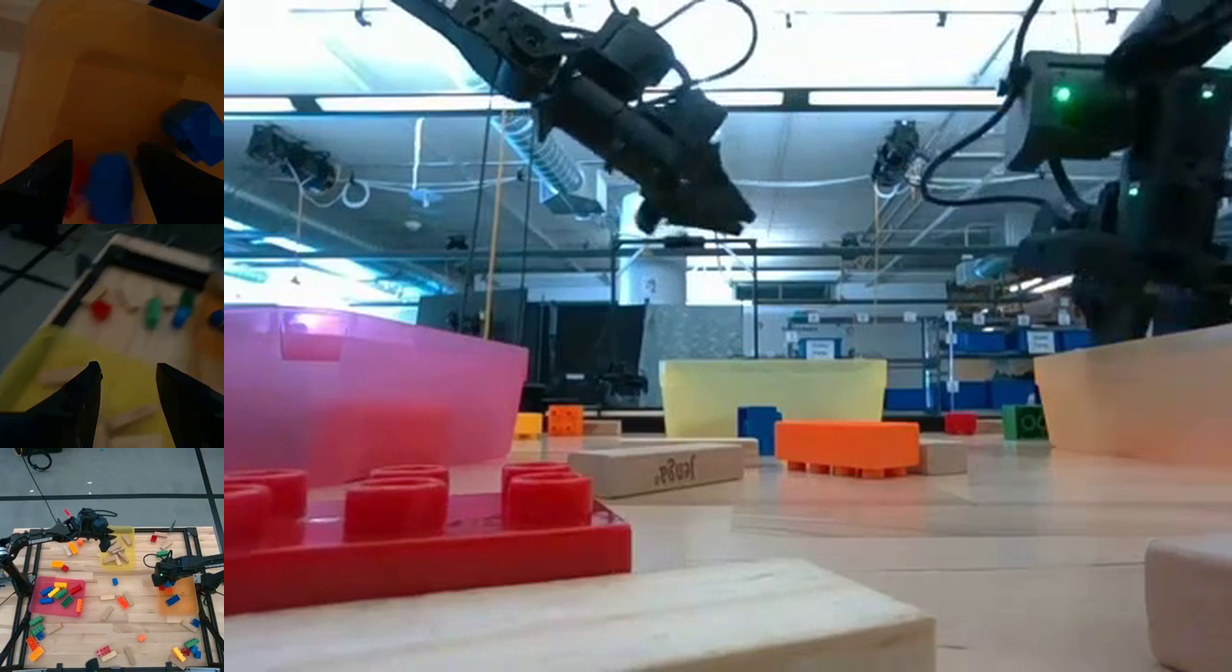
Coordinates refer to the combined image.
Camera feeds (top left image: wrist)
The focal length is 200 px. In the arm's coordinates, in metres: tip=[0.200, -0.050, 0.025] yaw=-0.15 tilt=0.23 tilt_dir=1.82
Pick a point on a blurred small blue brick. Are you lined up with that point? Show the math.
Blurred small blue brick: at (109, 180)
Going straight down, the gripper lands at: (107, 130)
Gap right in the image ≈ 0.001 m
Gap up in the image ≈ -0.016 m
Image right, in the arm's axes = (cos(yaw), sin(yaw)) = (cos(-0.15), sin(-0.15)) = (0.989, -0.149)
Image up, in the arm's axes = (-sin(yaw), cos(yaw)) = (0.149, 0.989)
Move = gap right · image right + gap up · image up = 0.001 · (0.989, -0.149) + (-0.016) · (0.149, 0.989) = (-0.001, -0.016) m
Target = tip + move = (0.200, -0.050) + (-0.001, -0.016) = (0.199, -0.066) m
Distance to move = √((-0.001)² + (-0.016)²) = 0.016 m
Lined up (within 0.02 m)? 0.016 < 0.02, so yes
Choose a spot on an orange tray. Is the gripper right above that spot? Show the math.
Orange tray: at (48, 37)
Going straight down, the gripper lands at: (107, 130)
Gap right in the image ≈ -0.041 m
Gap up in the image ≈ 0.067 m
Image right, in the arm's axes = (cos(yaw), sin(yaw)) = (cos(-0.15), sin(-0.15)) = (0.989, -0.149)
Image up, in the arm's axes = (-sin(yaw), cos(yaw)) = (0.149, 0.989)
Move = gap right · image right + gap up · image up = -0.041 · (0.989, -0.149) + 0.067 · (0.149, 0.989) = (-0.031, 0.072) m
Target = tip + move = (0.200, -0.050) + (-0.031, 0.072) = (0.169, 0.022) m
Distance to move = √((-0.031)² + 0.072²) = 0.078 m
Lined up (within 0.02 m)? 0.078 ≥ 0.02, so no
